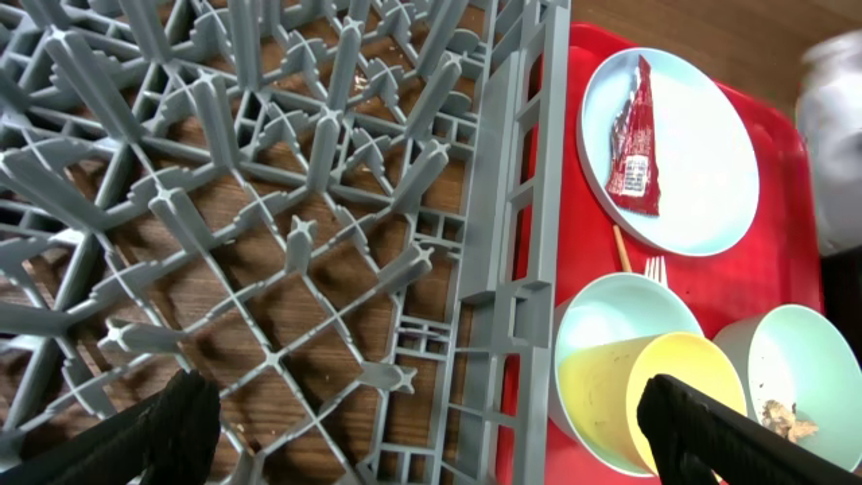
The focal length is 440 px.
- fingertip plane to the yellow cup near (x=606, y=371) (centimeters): 10.1
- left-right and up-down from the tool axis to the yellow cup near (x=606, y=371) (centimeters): 9.0 to the right, then 8.5 down
